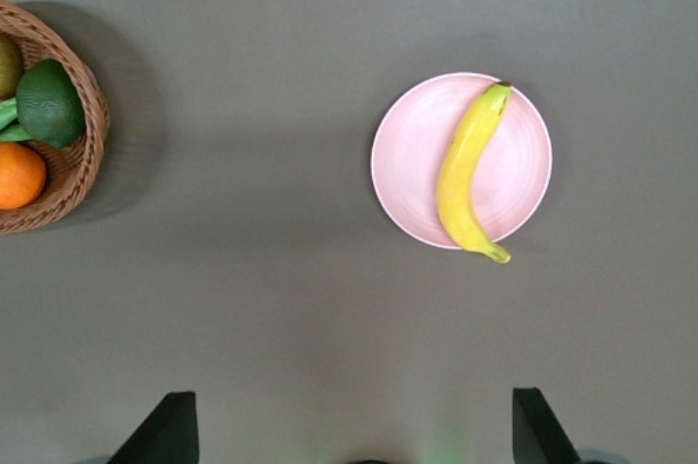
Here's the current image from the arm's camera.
Query: Which side of the green fruit @ (47,101), right or left from the camera's view, can a gripper come in from sideways with no risk of bumping the banana?
Result: Left.
Query: Moving the banana away from the photo's centre by pulling: which side is the puller on, left or right?
Result: Right.
Query: Moving sideways at a steady speed, the green fruit @ (47,101) would exit the picture slowest by heading which way, right or left?
Result: Right.
